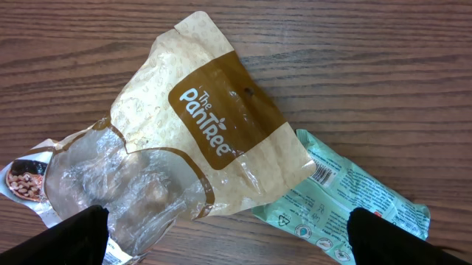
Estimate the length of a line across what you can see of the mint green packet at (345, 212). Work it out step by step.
Actual size ≈ 7.0 cm
Edge pixels: (324, 251), (367, 173)
Size in pixels = √((367 - 324)² + (251 - 173)²) = 89 px
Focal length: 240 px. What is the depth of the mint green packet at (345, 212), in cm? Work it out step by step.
Depth = focal length × actual size / size in pixels = 240 × 7.0 / 89 = 18.9 cm
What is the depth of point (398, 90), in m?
0.186
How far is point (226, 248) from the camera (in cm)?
22.2
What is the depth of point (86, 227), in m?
0.081
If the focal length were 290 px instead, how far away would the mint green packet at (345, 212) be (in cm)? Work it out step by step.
Depth = focal length × actual size / size in pixels = 290 × 7.0 / 89 = 22.8 cm
